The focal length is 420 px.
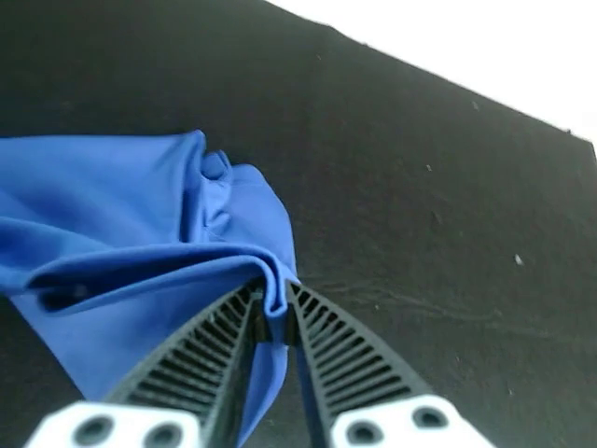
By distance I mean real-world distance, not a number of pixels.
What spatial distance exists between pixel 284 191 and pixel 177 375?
11.42 inches

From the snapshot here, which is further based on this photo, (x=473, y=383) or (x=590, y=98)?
(x=590, y=98)

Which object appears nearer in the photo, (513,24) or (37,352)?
(37,352)

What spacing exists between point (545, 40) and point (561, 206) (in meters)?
0.193

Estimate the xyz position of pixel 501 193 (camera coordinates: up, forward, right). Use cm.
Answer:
(2.8, 47.5, 23.2)

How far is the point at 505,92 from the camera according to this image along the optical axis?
0.549 m

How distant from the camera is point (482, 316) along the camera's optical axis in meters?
0.395

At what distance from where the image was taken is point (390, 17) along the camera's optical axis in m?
0.474

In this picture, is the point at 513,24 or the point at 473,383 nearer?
the point at 473,383

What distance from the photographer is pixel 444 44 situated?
1.636 ft

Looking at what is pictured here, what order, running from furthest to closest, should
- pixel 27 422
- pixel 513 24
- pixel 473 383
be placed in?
pixel 513 24 → pixel 473 383 → pixel 27 422

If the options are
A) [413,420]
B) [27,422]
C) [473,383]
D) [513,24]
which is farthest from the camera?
[513,24]

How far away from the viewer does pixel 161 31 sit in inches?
15.50

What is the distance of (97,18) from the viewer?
14.72 inches

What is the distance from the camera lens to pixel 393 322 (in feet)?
1.183

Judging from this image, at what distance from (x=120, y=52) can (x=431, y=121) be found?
1.074 feet

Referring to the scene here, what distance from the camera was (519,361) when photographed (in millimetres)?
389

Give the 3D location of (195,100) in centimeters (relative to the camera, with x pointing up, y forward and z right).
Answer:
(10.5, 37.7, -8.7)

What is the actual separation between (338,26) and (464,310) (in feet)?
1.098

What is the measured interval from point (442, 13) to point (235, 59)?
0.783ft

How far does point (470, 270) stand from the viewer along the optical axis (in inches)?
16.26

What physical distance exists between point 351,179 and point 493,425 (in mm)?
243

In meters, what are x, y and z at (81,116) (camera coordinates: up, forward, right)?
(0.080, 0.332, -0.166)
